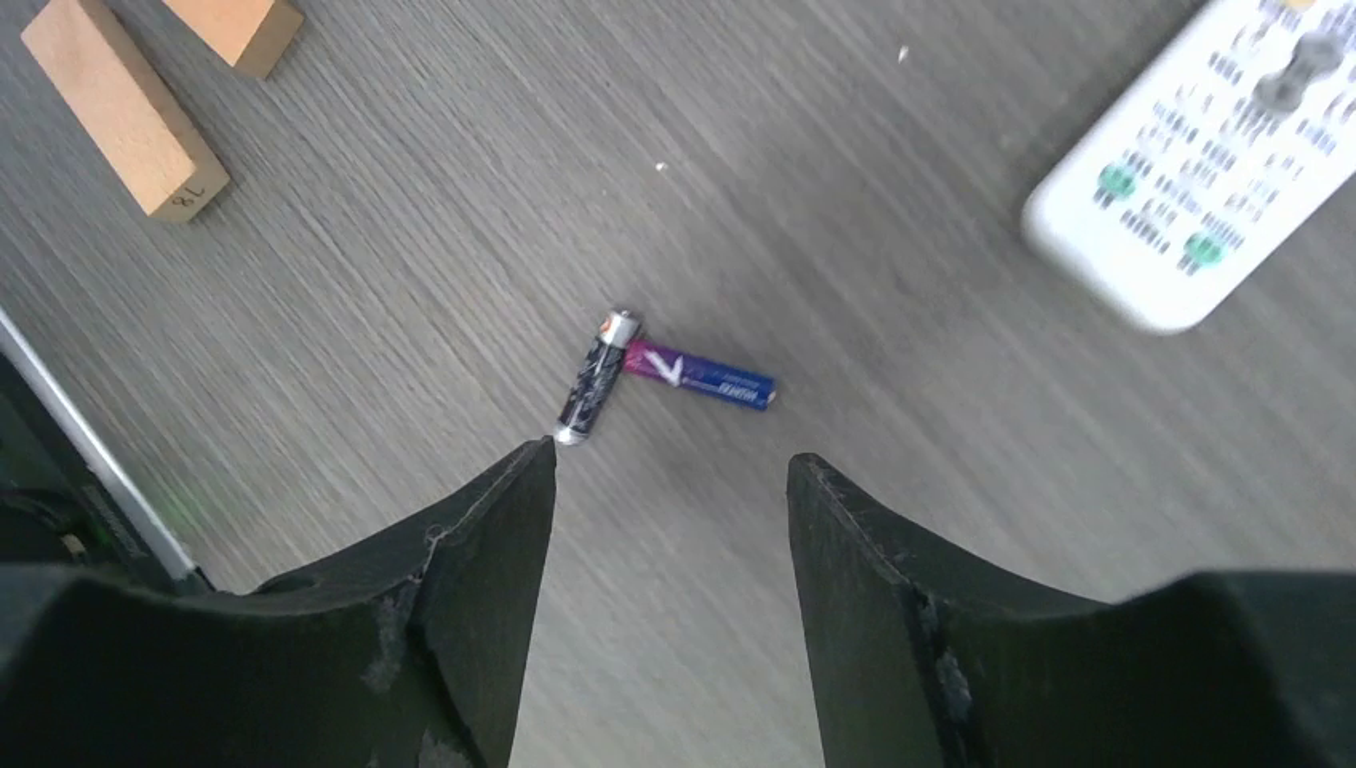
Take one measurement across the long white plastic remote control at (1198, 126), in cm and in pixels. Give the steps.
Real span ≈ 4.8 cm
Endpoints: (1143, 75), (1301, 222)
Span in pixels = sqrt((1301 - 1143)^2 + (222 - 75)^2) = 216 px
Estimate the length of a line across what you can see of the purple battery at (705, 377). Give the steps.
Real span ≈ 4.4 cm
Endpoints: (627, 354), (773, 397)
Span in pixels = sqrt((773 - 627)^2 + (397 - 354)^2) = 152 px
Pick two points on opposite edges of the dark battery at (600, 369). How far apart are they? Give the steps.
Real span ≈ 4.3 cm
Endpoints: (567, 443), (628, 311)
Span in pixels = sqrt((628 - 567)^2 + (443 - 311)^2) = 145 px
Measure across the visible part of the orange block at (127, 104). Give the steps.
Real span ≈ 2.7 cm
Endpoints: (89, 132), (160, 81)
Span in pixels = sqrt((160 - 89)^2 + (132 - 81)^2) = 87 px
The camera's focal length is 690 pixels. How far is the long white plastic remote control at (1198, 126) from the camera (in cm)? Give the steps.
Distance from the camera = focal length * real span / span in pixels = 690 * 4.8 / 216 = 15.3 cm
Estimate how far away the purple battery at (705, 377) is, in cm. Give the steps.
Distance from the camera = focal length * real span / span in pixels = 690 * 4.4 / 152 = 20.0 cm
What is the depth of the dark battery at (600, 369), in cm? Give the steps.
Distance from the camera = focal length * real span / span in pixels = 690 * 4.3 / 145 = 20.5 cm
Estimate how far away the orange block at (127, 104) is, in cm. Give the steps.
Distance from the camera = focal length * real span / span in pixels = 690 * 2.7 / 87 = 21.4 cm
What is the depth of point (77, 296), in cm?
24.7
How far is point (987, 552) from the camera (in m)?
0.195
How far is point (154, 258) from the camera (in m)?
0.239
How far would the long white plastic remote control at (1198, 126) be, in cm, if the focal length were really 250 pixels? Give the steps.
Distance from the camera = focal length * real span / span in pixels = 250 * 4.8 / 216 = 5.6 cm
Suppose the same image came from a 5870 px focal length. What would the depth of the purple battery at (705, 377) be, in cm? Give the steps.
Distance from the camera = focal length * real span / span in pixels = 5870 * 4.4 / 152 = 169.9 cm
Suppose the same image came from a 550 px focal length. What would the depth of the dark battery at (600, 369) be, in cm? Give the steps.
Distance from the camera = focal length * real span / span in pixels = 550 * 4.3 / 145 = 16.3 cm
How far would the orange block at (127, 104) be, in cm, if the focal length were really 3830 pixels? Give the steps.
Distance from the camera = focal length * real span / span in pixels = 3830 * 2.7 / 87 = 118.9 cm
